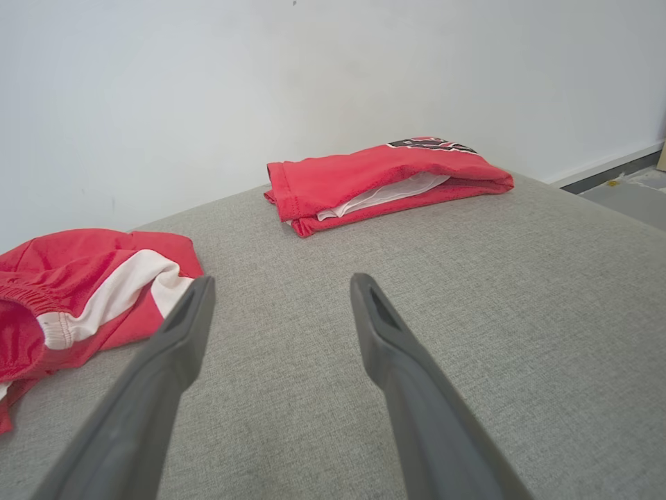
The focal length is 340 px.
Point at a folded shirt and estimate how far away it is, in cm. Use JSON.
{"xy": [384, 177], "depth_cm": 29.3}
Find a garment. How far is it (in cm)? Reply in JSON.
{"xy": [23, 292], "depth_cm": 21.7}
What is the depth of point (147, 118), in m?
0.527
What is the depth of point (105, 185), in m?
0.558
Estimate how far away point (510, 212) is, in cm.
27.5
